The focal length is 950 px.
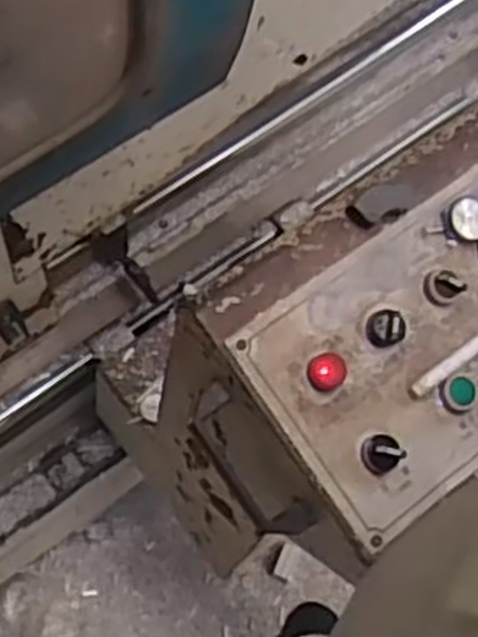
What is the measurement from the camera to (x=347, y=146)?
126.2 centimetres

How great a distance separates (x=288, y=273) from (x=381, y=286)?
7.9cm

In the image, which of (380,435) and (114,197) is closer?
(380,435)

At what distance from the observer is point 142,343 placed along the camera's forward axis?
1.12 m

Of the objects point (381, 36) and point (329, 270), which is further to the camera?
point (381, 36)

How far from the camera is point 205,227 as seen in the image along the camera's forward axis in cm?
116.2

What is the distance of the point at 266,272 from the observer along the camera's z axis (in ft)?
2.47

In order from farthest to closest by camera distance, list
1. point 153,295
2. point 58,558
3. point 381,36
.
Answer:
point 58,558
point 381,36
point 153,295

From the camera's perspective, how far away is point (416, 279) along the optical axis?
2.588 feet

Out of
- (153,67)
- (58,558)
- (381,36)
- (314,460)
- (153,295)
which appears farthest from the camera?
(58,558)

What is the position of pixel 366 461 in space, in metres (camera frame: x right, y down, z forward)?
(0.098, 0.111, 0.744)

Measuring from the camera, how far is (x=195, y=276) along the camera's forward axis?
118.5cm

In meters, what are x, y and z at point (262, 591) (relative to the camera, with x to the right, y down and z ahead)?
(0.035, 0.413, 1.434)

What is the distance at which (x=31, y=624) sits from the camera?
138.9 cm

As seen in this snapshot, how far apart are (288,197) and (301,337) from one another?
1.677 feet

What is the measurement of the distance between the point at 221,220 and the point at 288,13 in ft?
1.19

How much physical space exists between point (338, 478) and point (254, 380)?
0.10 metres

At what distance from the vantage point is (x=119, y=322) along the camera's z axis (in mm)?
1127

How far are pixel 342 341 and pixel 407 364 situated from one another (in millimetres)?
59

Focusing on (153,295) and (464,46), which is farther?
(464,46)

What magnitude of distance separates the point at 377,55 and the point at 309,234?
566 millimetres

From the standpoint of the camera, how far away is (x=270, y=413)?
734 millimetres

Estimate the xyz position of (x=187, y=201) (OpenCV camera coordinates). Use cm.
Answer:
(-6.3, -14.0, 114.1)
